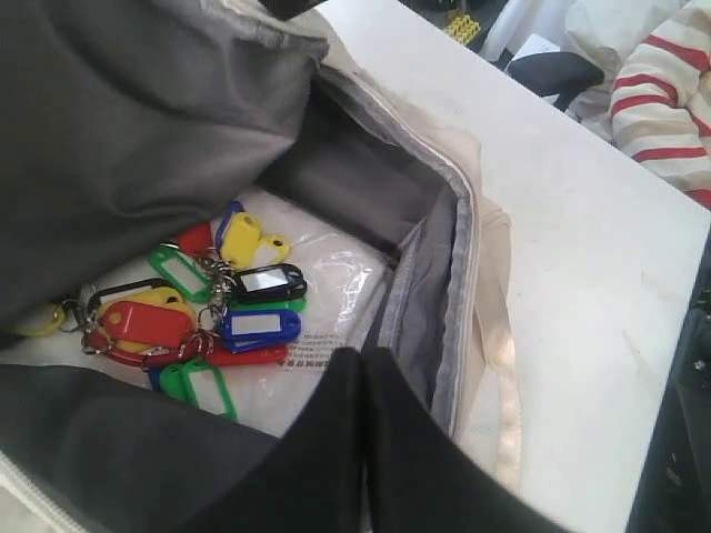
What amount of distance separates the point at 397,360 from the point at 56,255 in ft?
0.617

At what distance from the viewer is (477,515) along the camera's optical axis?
0.201 ft

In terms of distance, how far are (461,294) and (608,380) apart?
0.825 feet

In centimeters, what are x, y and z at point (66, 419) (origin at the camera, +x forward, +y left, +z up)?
(21.5, 11.2, -6.9)

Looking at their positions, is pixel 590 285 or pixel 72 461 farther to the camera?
pixel 590 285

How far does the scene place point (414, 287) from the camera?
32.0 cm

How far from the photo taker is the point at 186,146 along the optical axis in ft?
1.089

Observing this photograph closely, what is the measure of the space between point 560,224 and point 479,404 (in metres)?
0.267

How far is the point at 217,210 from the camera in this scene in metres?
0.356

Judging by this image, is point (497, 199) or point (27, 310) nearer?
point (27, 310)

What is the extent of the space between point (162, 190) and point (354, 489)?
0.289 m

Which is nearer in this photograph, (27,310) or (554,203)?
(27,310)

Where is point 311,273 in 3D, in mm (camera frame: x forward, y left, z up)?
(360, 28, -21)

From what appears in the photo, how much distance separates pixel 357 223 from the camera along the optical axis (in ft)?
1.306

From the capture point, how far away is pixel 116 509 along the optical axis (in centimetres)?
19.4

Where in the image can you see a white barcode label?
[321,355]

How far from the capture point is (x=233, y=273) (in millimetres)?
333

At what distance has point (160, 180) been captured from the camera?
12.89 inches
